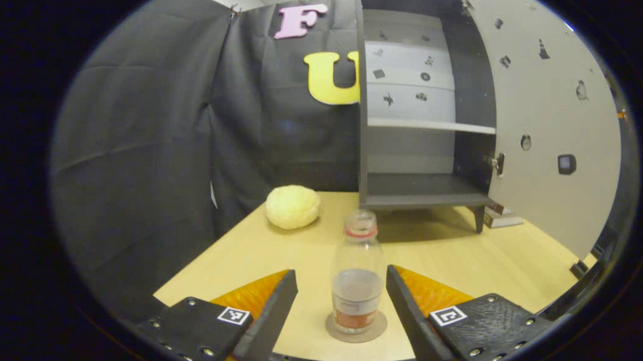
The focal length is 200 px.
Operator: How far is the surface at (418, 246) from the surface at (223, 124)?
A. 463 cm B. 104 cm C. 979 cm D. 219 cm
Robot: B
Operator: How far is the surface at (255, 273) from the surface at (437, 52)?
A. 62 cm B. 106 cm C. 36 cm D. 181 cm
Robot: B
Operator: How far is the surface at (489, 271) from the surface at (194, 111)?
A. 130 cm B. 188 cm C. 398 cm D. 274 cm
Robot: A
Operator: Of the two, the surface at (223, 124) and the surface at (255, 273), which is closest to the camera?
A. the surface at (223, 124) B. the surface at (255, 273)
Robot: B
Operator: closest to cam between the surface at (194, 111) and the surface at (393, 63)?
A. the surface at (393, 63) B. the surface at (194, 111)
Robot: A
